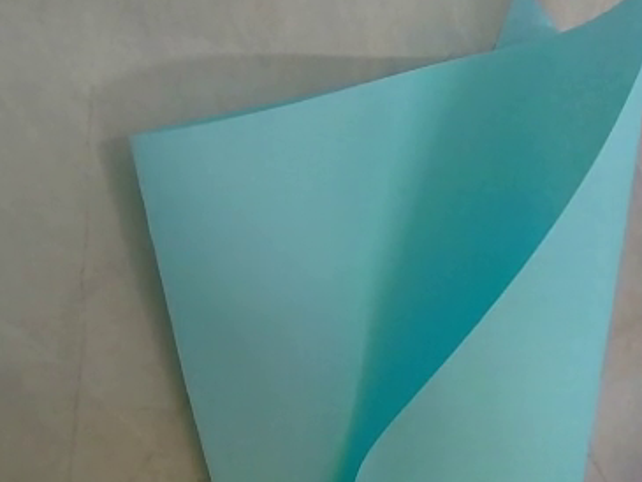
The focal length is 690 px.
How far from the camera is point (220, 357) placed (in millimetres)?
77

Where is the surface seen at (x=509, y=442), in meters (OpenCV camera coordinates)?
(0.027, 0.029, 0.097)

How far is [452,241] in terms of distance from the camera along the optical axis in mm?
92

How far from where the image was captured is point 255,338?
0.078 meters

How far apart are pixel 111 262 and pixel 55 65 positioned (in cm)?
1.9

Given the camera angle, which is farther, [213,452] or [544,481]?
[544,481]

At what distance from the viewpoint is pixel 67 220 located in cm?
6.8

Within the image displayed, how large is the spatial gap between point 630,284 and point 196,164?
3.85 inches

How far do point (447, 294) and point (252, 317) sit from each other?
2.8 centimetres

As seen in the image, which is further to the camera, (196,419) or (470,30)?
(470,30)

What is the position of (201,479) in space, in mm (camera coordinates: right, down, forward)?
(-14, 28, 78)

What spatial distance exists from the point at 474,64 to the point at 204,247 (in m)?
0.046

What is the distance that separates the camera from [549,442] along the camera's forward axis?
0.330 ft

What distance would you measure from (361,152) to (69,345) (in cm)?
4.1

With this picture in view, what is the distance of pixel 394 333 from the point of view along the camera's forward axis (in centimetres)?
8.9

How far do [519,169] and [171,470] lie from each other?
0.192ft

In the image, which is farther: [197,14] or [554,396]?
[554,396]

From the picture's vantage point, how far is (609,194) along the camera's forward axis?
0.322ft

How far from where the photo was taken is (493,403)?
0.095 metres

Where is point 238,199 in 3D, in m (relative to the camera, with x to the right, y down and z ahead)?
(-0.009, -0.004, 0.076)

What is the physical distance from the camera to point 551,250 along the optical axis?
0.311 feet
